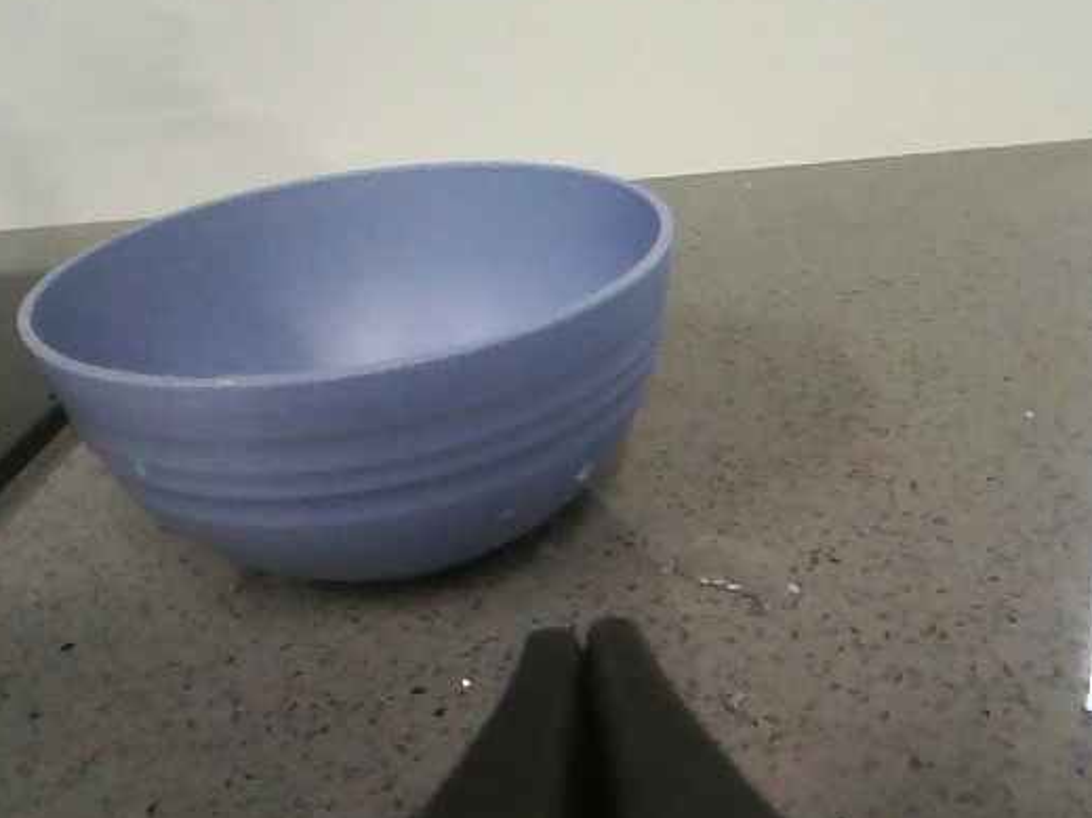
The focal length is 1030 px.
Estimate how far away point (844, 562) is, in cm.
24.2
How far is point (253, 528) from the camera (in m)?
0.212
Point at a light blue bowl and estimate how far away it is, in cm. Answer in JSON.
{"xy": [365, 373], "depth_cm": 18.9}
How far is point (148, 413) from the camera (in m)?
0.192
